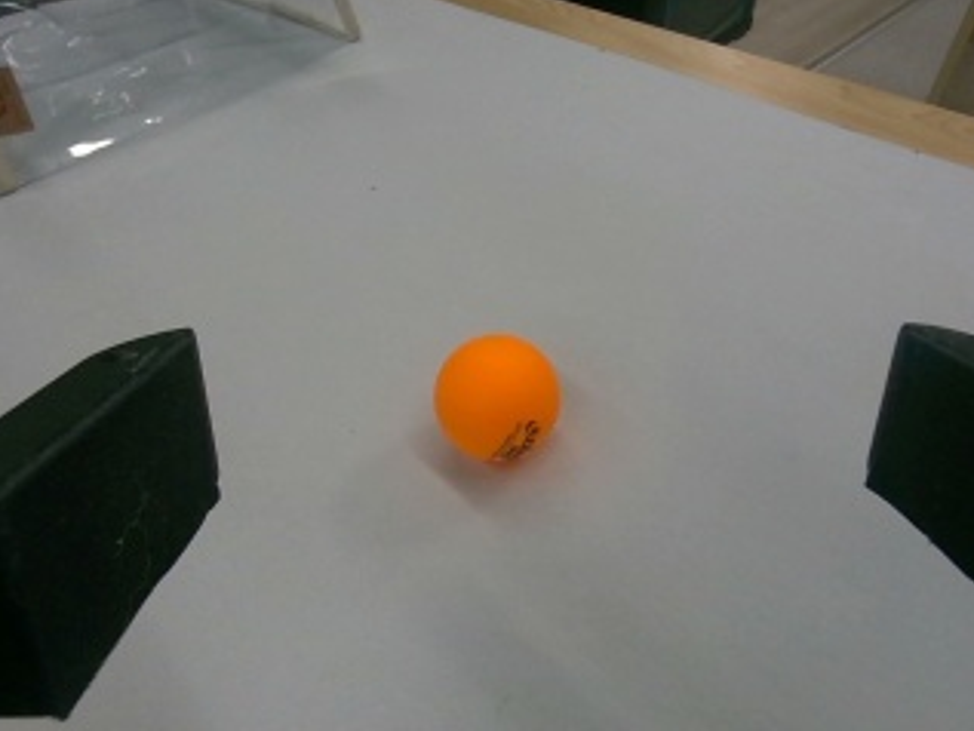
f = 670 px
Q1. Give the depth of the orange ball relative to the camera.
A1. Depth: 19.9 cm.

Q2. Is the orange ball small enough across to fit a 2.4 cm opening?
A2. no

